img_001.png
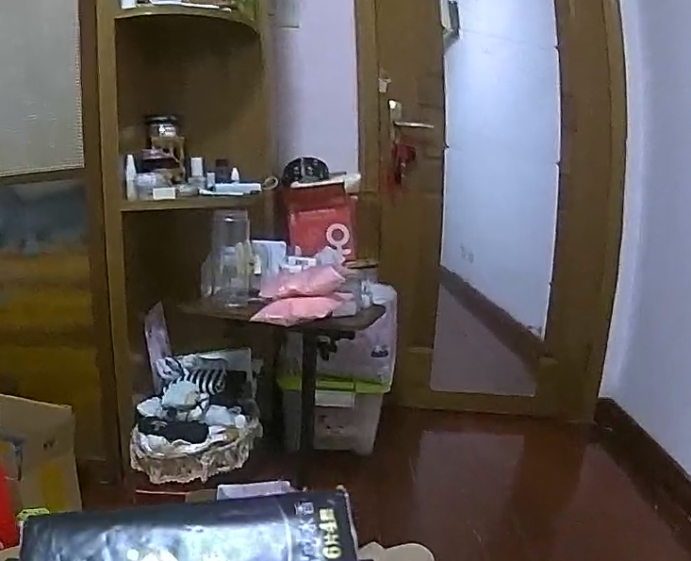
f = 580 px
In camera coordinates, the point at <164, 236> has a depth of 1.41 m.
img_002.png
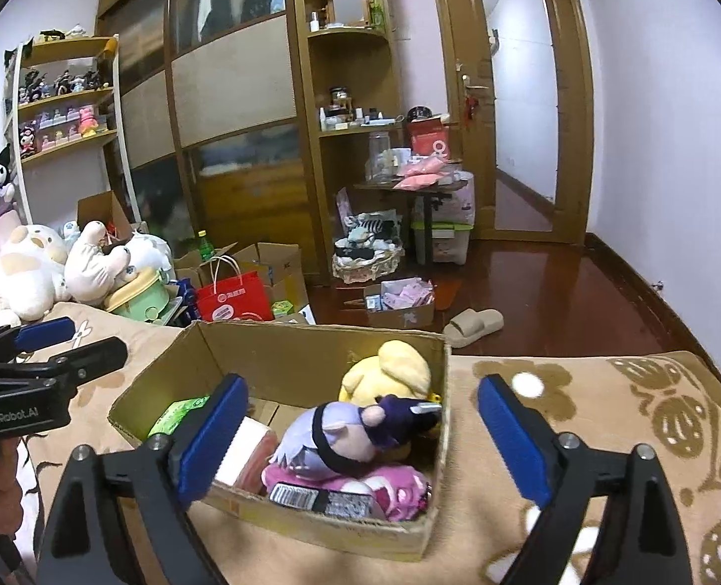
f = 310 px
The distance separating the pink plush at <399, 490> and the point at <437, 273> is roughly 1.34 m.
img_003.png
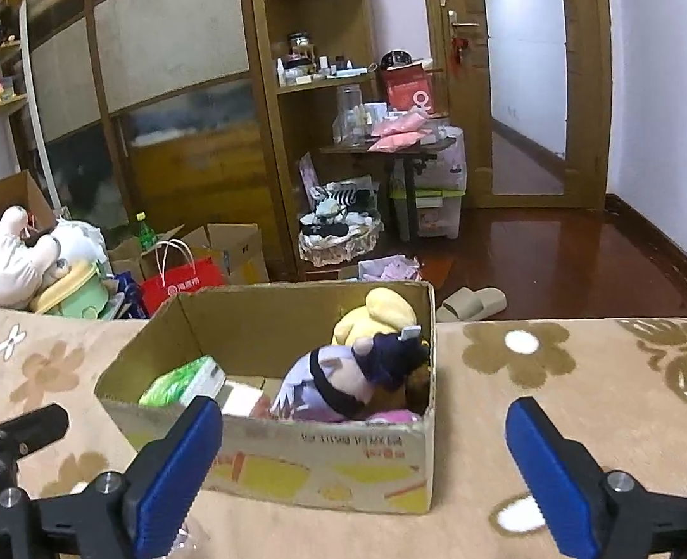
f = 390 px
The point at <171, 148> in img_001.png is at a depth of 1.36 m.
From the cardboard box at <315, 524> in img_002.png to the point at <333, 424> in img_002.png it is 0.06 m.
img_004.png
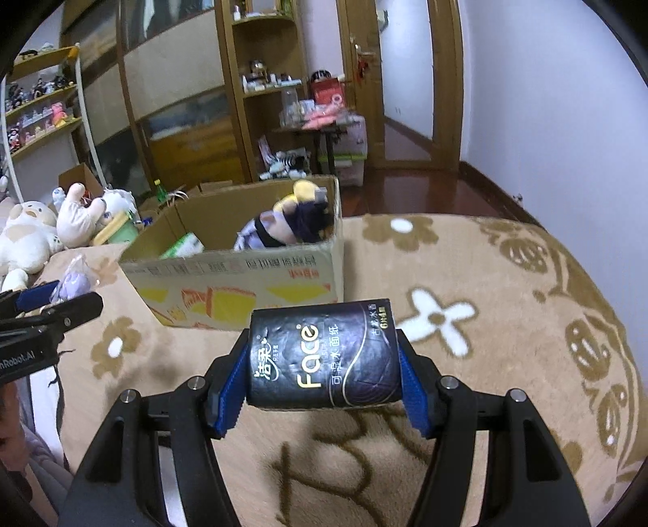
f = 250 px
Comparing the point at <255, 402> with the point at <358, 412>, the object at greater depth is the point at <358, 412>.
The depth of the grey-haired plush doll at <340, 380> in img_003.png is 0.25 m.
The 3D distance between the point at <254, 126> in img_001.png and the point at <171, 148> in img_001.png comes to 0.21 m.
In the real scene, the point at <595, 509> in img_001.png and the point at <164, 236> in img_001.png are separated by 1.38 m, point to point.
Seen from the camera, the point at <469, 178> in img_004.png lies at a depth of 1.67 m.
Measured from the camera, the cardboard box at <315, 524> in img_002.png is 0.13 m away.
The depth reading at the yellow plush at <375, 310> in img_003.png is 0.30 m.
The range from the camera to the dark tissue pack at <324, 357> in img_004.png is 0.09 m.
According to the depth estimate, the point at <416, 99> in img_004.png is 1.47 m from the camera.
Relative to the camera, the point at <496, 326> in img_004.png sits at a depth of 0.22 m.
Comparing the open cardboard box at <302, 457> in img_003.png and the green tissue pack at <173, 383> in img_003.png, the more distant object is the green tissue pack.
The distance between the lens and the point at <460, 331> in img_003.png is 0.41 m.
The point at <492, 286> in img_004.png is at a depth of 0.26 m.
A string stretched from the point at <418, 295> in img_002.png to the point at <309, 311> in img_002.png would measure 0.47 m.
